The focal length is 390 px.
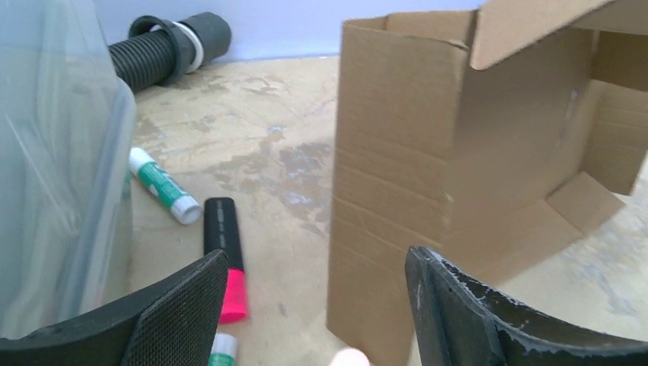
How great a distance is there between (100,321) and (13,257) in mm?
45

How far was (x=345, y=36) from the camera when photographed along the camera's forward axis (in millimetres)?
169

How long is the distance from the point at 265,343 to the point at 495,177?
0.251 metres

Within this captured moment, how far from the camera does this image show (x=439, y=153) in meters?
0.156

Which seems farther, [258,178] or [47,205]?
[258,178]

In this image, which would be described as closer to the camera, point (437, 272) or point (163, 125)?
point (437, 272)

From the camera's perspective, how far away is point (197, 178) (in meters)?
0.346

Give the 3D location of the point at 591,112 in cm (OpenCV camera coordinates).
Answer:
(29.9, -7.8, 41.7)

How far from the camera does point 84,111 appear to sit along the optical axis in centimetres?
16.3

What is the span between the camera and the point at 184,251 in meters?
0.290

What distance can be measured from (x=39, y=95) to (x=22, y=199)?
0.036 m

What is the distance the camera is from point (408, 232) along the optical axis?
0.181m

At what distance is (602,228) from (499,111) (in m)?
0.212

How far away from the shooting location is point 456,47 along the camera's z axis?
5.47 inches

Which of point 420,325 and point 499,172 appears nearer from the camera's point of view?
point 420,325

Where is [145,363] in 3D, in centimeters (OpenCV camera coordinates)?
(-3.8, 3.8, 8.3)

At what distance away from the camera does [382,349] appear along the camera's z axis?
0.222 m

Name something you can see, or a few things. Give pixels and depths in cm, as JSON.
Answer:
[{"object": "glue stick", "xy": [164, 186], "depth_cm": 30.8}]
